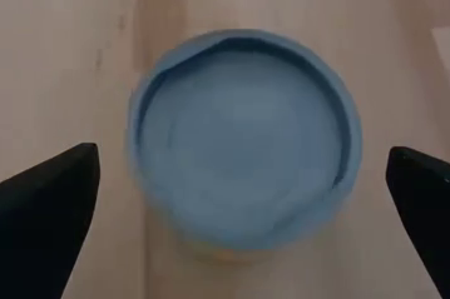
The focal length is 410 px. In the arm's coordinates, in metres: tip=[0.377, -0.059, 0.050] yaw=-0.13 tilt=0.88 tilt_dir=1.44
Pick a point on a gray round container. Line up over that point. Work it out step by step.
Gray round container: at (245, 124)
Where the gripper would land: (251, 177)
Offset right in the picture ≈ -0.001 m
Offset up in the picture ≈ 0.016 m
Picture right, in the arm's axes = (cos(yaw), sin(yaw)) = (cos(-0.13), sin(-0.13)) = (0.992, -0.130)
Picture up, in the arm's axes = (-sin(yaw), cos(yaw)) = (0.130, 0.992)
Move = offset right × picture right + offset up × picture up = -0.001 × (0.992, -0.130) + 0.016 × (0.130, 0.992) = (0.001, 0.016) m
New position = tip + move = (0.377, -0.059) + (0.001, 0.016) = (0.378, -0.043) m
Distance to move = √(0.001² + 0.016²) = 0.016 m
Lined up to begin with (within 0.02 m)? 0.016 < 0.02, so yes
